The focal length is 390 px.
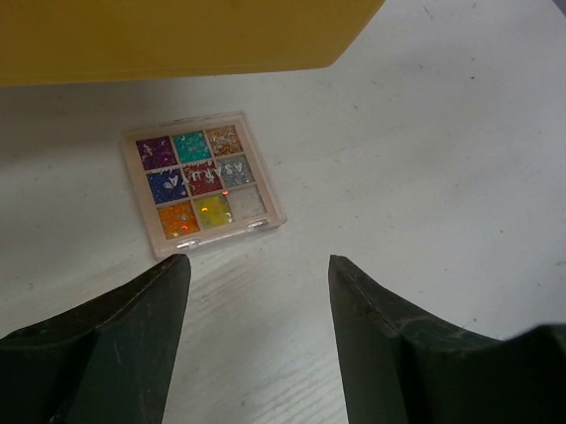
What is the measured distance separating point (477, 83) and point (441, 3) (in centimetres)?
8.5

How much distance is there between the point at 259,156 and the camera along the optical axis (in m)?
0.227

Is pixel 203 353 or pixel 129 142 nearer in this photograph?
pixel 203 353

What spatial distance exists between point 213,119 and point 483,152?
206mm

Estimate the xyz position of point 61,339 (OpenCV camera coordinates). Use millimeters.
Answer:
(-40, 23, 67)

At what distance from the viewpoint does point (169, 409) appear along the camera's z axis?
0.168 m

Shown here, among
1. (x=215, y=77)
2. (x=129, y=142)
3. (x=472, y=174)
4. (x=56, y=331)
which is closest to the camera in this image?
(x=56, y=331)

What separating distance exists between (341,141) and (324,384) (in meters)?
0.147

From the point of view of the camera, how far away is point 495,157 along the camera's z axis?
301 mm

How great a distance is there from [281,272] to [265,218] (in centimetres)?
3.1

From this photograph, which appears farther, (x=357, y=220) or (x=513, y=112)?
(x=513, y=112)

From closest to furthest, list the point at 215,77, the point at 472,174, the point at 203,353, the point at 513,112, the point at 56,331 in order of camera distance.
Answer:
the point at 56,331
the point at 203,353
the point at 215,77
the point at 472,174
the point at 513,112

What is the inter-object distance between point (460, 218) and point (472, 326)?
0.072 metres

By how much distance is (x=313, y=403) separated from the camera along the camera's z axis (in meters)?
0.191

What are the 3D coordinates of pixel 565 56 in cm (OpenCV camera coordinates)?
(27.7, -15.2, 39.0)

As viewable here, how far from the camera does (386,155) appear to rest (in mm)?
264

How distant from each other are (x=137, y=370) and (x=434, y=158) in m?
0.246

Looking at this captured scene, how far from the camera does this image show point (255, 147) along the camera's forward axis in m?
0.229

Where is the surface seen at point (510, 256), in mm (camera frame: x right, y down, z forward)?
(158, 31, 271)

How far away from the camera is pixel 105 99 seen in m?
0.209

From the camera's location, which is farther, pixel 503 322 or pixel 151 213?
pixel 503 322

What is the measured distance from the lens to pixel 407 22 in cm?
32.4

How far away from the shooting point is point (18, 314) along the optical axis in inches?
6.33
